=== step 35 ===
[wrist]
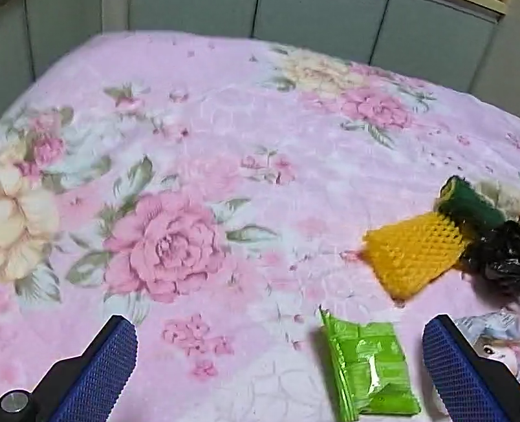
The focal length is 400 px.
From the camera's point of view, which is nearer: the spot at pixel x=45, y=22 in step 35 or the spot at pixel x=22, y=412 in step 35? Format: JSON {"answer": "spot at pixel x=22, y=412 in step 35"}
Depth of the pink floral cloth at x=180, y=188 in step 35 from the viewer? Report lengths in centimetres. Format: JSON {"answer_cm": 27.0}
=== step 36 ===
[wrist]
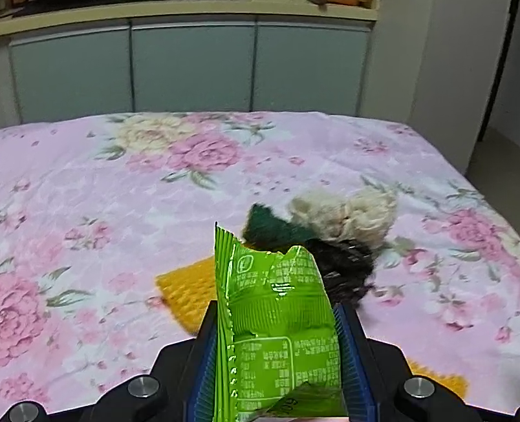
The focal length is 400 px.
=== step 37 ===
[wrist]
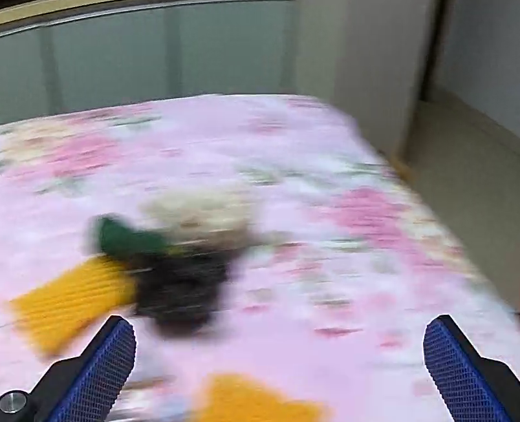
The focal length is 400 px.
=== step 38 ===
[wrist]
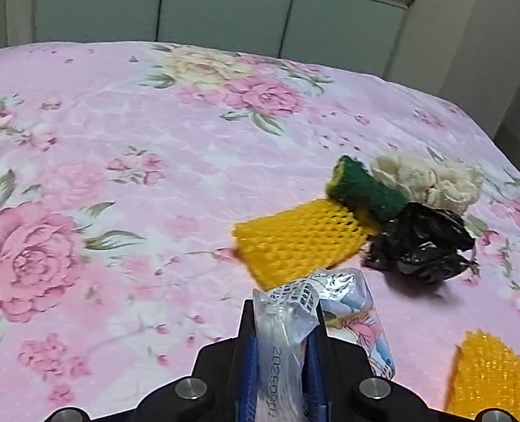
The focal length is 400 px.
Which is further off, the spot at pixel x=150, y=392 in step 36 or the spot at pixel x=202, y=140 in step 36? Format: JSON {"answer": "spot at pixel x=202, y=140 in step 36"}
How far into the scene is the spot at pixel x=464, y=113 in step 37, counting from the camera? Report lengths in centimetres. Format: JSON {"answer_cm": 218.1}
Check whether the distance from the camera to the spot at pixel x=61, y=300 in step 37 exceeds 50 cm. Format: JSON {"answer": false}
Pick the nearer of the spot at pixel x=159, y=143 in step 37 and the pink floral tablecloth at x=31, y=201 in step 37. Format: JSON {"answer": "pink floral tablecloth at x=31, y=201 in step 37"}
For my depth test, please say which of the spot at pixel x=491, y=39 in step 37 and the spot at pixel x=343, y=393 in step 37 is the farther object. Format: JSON {"answer": "spot at pixel x=491, y=39 in step 37"}
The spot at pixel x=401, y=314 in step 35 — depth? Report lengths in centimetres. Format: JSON {"answer_cm": 22.6}
